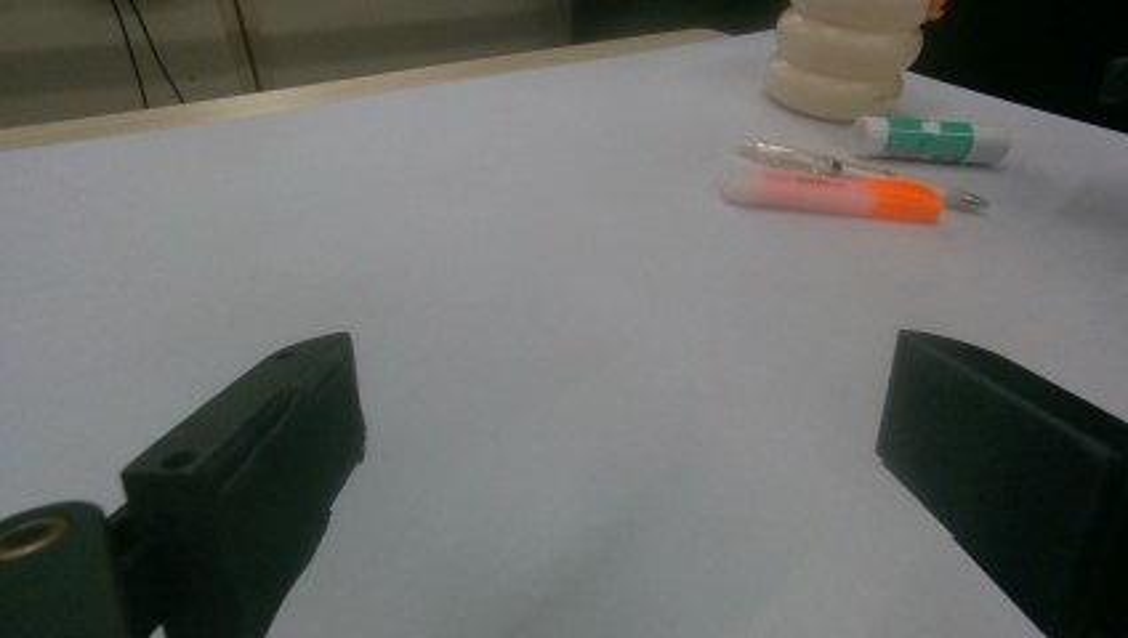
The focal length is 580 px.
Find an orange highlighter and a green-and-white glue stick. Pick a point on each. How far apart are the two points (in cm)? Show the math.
Orange highlighter: pixel (831, 195), depth ≈ 31.8 cm
Green-and-white glue stick: pixel (929, 136), depth ≈ 37.1 cm
Offset across the image ≈ 10.2 cm
Depth offset = 37.1 - 31.8 = 5.3 cm
Distance = √(offset across the image² + depth offset²) = √(10.2² + 5.3²) = 11.5 cm
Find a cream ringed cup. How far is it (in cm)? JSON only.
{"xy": [847, 54], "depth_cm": 39.6}
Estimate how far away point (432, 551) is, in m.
0.161
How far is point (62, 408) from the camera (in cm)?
19.0
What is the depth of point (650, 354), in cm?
22.7
